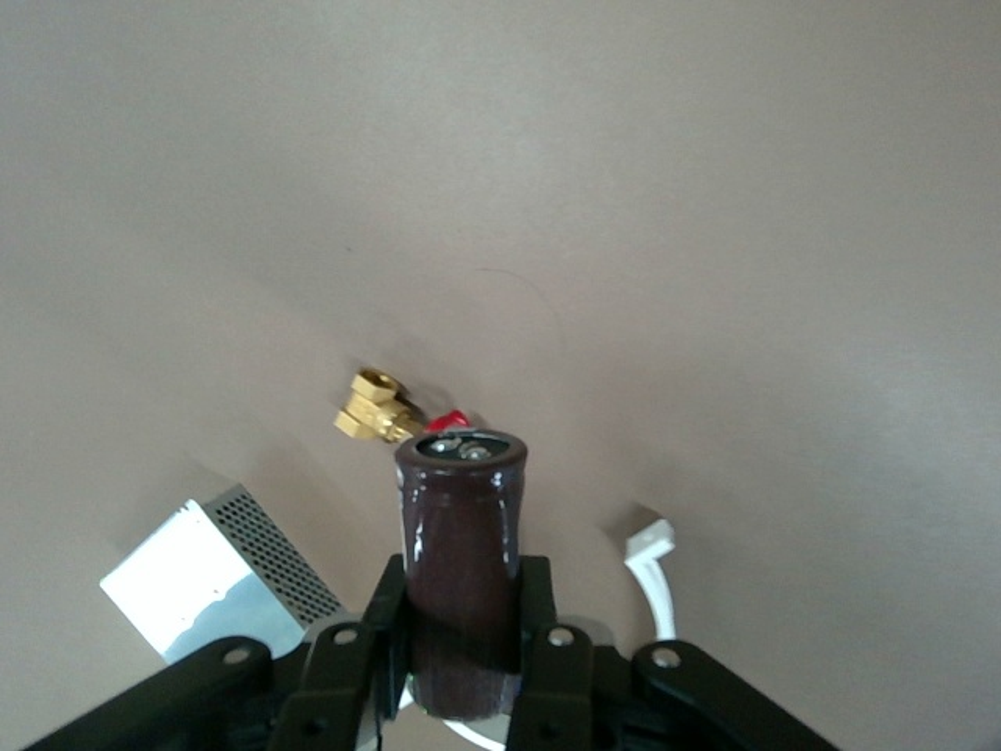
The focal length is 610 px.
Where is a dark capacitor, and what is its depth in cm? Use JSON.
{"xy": [460, 476], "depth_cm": 12.7}
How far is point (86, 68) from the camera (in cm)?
34.5
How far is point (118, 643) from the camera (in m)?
0.429
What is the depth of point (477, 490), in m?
0.128
